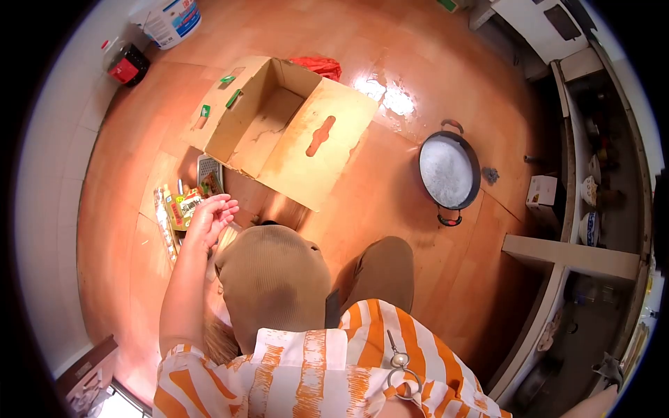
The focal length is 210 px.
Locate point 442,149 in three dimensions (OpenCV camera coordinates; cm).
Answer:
(31.4, -23.3, 60.5)

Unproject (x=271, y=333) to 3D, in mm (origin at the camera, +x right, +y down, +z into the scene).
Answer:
(-74, 112, 186)

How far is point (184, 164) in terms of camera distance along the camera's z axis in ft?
1.781

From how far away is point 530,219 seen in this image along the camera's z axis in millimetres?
775

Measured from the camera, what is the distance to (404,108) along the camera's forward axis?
0.647 m

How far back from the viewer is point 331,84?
0.444m

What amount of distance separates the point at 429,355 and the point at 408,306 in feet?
0.995

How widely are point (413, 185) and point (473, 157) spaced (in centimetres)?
24.1

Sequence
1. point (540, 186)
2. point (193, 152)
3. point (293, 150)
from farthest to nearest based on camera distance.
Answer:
1. point (540, 186)
2. point (193, 152)
3. point (293, 150)

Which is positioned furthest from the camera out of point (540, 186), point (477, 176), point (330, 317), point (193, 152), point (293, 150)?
point (540, 186)

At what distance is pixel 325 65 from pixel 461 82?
1.972ft

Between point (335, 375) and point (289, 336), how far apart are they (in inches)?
2.55

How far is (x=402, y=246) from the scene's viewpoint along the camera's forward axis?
552 millimetres

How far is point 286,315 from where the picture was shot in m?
0.199

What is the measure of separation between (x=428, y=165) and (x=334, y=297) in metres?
0.497

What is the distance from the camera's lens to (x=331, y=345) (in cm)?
16.4

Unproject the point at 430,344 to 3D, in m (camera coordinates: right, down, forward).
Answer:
(0.116, 0.164, 0.239)

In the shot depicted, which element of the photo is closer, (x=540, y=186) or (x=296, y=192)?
(x=296, y=192)

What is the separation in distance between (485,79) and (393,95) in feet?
1.924

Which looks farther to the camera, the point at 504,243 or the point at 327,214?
the point at 504,243

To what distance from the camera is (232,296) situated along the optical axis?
0.662 feet

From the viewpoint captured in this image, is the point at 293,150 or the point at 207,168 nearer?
the point at 293,150

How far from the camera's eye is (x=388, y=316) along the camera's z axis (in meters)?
0.326
